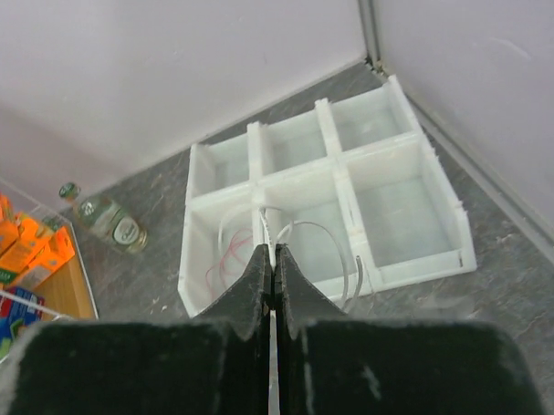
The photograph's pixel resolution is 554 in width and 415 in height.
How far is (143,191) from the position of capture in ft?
2.438

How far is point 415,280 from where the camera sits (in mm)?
420

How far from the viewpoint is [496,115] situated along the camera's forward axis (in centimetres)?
46.3

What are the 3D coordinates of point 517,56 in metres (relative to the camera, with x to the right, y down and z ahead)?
(0.261, -0.165, 0.385)

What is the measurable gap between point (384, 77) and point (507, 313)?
1.652 feet

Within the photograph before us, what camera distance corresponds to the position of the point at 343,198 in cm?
46.0

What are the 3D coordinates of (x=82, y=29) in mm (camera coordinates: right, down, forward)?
(-325, -298, 595)

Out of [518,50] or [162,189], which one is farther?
[162,189]

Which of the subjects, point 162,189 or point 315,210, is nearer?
point 315,210

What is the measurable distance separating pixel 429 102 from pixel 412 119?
16.9cm

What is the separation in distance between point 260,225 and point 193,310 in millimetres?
144

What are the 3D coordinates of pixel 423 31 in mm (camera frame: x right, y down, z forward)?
(227, -274, 552)

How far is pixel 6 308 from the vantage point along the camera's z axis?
0.571m

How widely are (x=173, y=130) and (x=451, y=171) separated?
0.556 meters

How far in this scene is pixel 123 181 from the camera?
790mm

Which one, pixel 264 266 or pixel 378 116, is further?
pixel 378 116

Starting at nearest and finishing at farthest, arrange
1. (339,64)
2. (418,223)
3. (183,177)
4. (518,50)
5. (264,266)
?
(264,266) → (518,50) → (418,223) → (183,177) → (339,64)

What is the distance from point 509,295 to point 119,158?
75.4 cm

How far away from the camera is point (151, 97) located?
2.326 ft

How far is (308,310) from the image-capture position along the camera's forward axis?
0.273 ft

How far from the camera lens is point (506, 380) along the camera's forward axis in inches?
1.21

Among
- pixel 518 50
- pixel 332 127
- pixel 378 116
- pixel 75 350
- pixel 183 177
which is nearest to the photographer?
pixel 75 350

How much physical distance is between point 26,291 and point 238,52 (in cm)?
57.9
